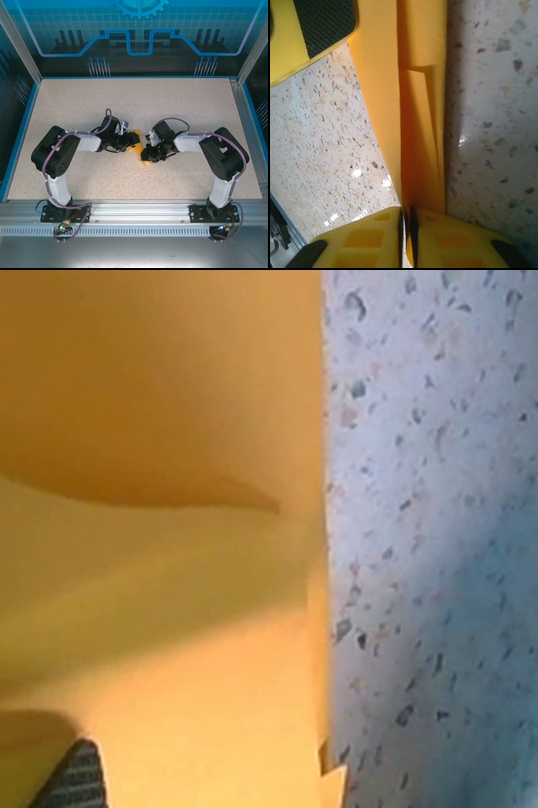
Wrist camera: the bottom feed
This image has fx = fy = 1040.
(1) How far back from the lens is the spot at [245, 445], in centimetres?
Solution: Approximately 10.6 cm.
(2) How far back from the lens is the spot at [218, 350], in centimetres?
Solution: Approximately 9.9 cm.
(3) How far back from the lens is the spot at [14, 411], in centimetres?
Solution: Approximately 8.3 cm.
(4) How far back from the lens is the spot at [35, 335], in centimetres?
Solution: Approximately 8.2 cm.
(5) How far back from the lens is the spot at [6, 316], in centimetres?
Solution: Approximately 8.0 cm.
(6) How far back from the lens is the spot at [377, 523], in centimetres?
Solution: Approximately 13.6 cm.
